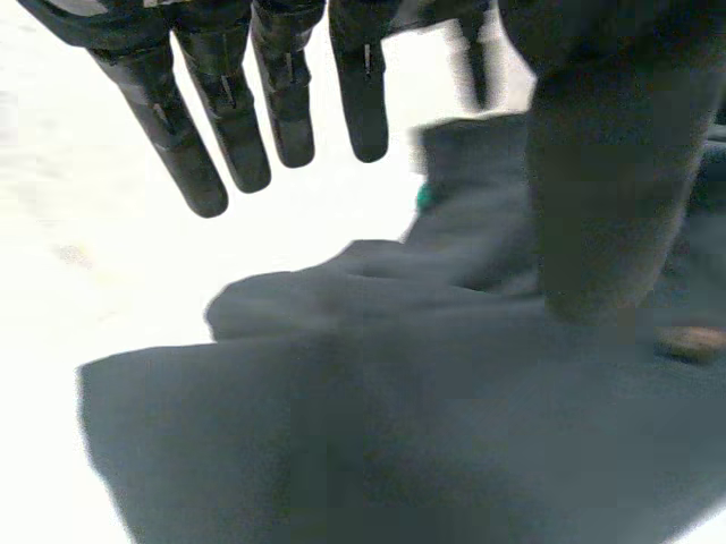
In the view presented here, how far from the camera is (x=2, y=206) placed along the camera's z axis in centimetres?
55.4

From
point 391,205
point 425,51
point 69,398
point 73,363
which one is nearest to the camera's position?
point 69,398

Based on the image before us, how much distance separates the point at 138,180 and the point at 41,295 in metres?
0.20

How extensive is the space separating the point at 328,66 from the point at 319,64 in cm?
2.0

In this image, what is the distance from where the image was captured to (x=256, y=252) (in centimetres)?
75.8

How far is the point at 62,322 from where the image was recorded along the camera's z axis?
61.0 centimetres

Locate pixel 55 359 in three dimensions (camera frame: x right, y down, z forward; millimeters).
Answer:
(-399, 109, 570)

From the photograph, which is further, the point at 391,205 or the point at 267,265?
the point at 391,205

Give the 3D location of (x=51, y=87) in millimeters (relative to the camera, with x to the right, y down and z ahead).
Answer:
(-405, -244, 572)

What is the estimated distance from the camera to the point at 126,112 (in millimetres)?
629

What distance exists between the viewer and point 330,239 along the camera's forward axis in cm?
67.9

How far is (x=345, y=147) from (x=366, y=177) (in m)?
0.08

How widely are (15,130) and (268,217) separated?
0.37 m

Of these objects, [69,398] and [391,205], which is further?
[391,205]

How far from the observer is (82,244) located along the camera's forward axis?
2.014 ft

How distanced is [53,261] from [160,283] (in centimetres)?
14.2

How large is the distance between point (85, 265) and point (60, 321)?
8.2cm

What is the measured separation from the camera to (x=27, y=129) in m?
0.56

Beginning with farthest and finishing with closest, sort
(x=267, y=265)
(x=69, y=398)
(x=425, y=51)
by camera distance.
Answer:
(x=425, y=51)
(x=267, y=265)
(x=69, y=398)

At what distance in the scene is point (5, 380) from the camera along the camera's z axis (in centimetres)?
55.8

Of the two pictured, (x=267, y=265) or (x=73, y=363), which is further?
(x=267, y=265)

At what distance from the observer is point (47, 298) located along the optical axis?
59.4 cm

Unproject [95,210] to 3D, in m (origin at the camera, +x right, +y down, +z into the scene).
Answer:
(-0.376, -0.092, 0.619)
